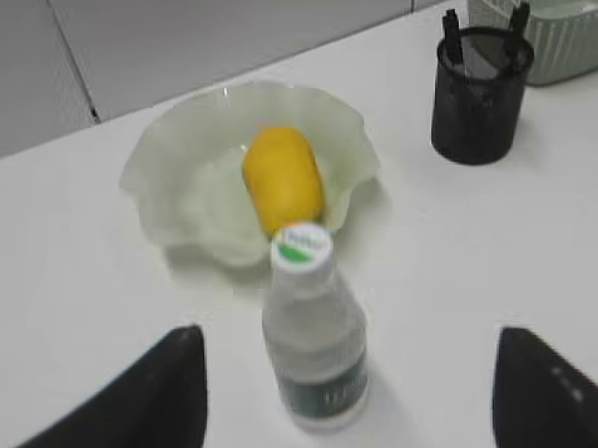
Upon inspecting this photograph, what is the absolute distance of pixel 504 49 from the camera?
0.529m

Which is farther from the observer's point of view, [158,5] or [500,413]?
[158,5]

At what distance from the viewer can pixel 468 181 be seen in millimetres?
548

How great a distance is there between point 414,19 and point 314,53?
134mm

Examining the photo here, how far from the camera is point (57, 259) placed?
1.749ft

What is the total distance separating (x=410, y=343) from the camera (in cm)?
44.8

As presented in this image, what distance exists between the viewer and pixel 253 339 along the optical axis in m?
0.463

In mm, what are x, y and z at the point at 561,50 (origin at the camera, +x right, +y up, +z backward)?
(254, 168, -583)

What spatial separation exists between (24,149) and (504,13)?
1.621 ft

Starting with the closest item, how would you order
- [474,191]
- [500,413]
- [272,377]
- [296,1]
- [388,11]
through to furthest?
[500,413] < [272,377] < [474,191] < [296,1] < [388,11]

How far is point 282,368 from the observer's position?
35.0 centimetres

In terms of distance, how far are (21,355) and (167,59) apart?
0.319 meters

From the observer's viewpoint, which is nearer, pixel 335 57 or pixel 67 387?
pixel 67 387

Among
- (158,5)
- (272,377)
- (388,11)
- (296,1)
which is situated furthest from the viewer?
(388,11)

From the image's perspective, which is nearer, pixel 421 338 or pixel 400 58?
pixel 421 338

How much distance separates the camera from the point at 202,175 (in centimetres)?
57.5

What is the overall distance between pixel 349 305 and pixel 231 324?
16.2 centimetres

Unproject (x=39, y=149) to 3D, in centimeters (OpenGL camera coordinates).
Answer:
(-25.7, 7.4, -63.0)

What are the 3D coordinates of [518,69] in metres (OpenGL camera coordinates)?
(0.181, 0.127, -0.497)

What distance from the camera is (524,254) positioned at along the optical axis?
490 mm

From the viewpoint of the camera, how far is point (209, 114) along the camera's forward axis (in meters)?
0.580

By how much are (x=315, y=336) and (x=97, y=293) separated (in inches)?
9.69

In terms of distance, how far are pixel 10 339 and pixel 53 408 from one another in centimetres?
7.5
